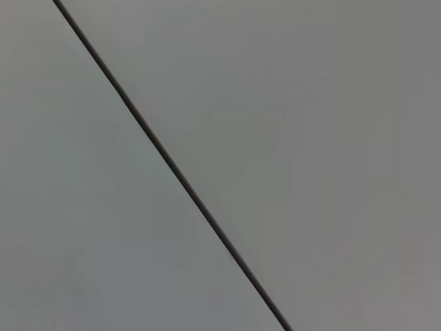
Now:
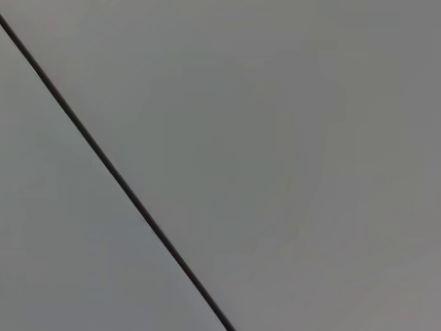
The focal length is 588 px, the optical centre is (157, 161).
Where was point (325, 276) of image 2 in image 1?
[410, 310]
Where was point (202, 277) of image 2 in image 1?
[280, 305]
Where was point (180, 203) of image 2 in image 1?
[259, 229]
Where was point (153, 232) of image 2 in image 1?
[231, 256]
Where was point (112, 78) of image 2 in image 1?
[193, 102]
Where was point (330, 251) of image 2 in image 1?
[415, 283]
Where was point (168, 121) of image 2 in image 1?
[249, 145]
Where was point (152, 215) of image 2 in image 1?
[230, 239]
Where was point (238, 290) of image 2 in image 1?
[317, 319]
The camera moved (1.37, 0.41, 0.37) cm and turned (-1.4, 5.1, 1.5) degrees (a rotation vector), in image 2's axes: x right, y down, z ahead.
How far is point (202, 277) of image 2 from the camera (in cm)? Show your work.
In image 1: (280, 305)
Lens distortion: small
With the camera's turn undone = (280, 305) rotated by (1.4, -5.1, -1.5) degrees = (229, 285)
Disparity in x = 229 - 202 = 27 px
Pixels from centre = 229 - 157 = 72 px
Depth = (focal length * move right - pixels from centre * move ahead) / disparity = (588 * 1.37 - 72 * 0.37) / 27 = (805.56 - 26.64) / 27 = 778.92 / 27 = 28.8 cm
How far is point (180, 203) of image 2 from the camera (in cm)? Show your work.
In image 1: (259, 229)
Lens distortion: small
With the camera's turn undone = (259, 229) rotated by (1.4, -5.1, -1.5) degrees = (207, 212)
Disparity in x = 207 - 180 = 27 px
Pixels from centre = 207 - 157 = 50 px
Depth = (focal length * move right - pixels from centre * move ahead) / disparity = (588 * 1.37 - 50 * 0.37) / 27 = (805.56 - 18.5) / 27 = 787.06 / 27 = 29.2 cm
